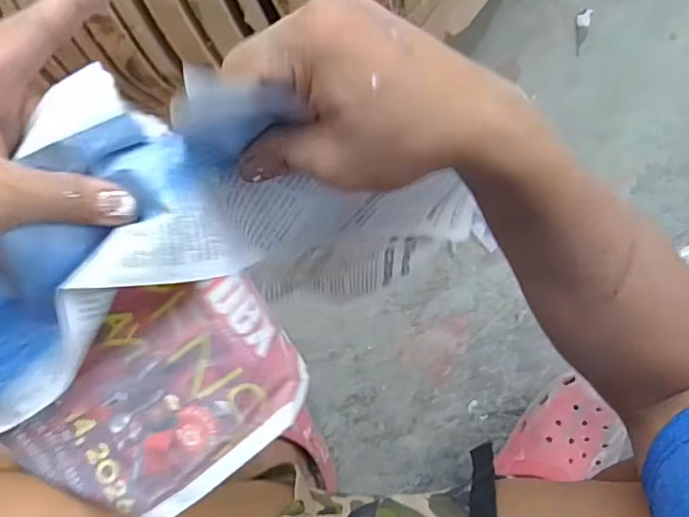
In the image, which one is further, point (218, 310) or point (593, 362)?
point (593, 362)

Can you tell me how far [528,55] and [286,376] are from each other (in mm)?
485

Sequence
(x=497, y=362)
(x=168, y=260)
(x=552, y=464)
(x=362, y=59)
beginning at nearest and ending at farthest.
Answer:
(x=362, y=59) < (x=168, y=260) < (x=552, y=464) < (x=497, y=362)

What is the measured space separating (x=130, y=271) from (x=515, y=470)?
472mm

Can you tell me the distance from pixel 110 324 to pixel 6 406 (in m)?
0.063

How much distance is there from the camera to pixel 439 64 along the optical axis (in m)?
0.211

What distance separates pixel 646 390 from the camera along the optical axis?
27.8cm

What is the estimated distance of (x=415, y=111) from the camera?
0.207 metres

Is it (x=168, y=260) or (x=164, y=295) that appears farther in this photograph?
(x=164, y=295)

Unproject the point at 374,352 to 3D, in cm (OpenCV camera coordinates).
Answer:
(3.7, 11.1, 63.0)

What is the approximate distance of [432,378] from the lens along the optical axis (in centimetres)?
62.2

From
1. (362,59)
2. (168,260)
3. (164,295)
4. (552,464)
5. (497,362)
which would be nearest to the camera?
(362,59)

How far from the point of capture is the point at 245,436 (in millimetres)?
280

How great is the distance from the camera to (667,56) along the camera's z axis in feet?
1.888

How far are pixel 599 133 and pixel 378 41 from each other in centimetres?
48.5

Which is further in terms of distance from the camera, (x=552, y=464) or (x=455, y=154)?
(x=552, y=464)

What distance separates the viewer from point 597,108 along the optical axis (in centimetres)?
59.4

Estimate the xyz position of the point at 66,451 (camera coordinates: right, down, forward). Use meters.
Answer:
(-0.143, 0.101, 0.295)

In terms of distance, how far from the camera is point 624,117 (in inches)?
23.19

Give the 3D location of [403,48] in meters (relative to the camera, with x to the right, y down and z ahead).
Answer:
(0.023, -0.079, 0.208)

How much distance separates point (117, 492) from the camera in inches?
11.20

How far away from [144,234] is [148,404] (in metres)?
0.093

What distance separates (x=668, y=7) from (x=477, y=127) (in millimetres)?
526
